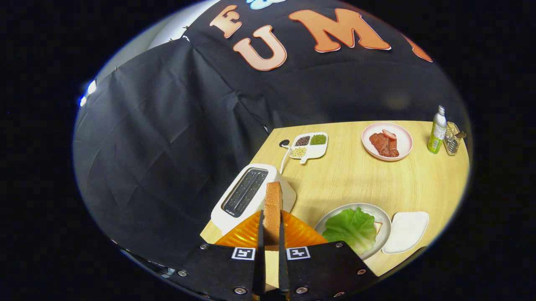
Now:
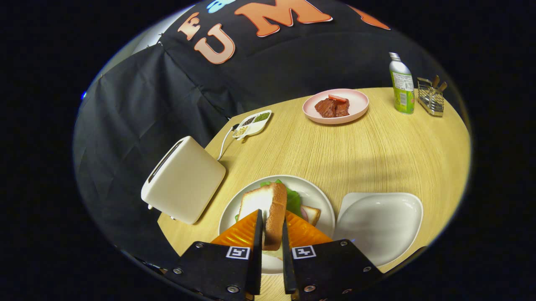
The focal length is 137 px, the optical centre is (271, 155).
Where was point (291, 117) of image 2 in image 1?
[348, 146]
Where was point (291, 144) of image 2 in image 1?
[356, 175]
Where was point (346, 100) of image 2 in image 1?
[395, 137]
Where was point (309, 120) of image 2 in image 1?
[366, 152]
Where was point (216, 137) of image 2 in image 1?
[263, 150]
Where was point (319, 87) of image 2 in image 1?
[365, 111]
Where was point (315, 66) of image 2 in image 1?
[365, 93]
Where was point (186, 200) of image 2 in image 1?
hidden
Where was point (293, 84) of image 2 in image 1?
[342, 106]
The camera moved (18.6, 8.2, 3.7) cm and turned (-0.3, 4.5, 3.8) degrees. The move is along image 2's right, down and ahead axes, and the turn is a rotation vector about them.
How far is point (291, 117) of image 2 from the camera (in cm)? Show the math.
Same point in image 1: (348, 146)
Lens distortion: too large to triangulate
Estimated depth ≈ 45.3 cm
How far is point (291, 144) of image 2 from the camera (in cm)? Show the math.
Same point in image 1: (356, 175)
Lens distortion: too large to triangulate
Estimated depth ≈ 34.8 cm
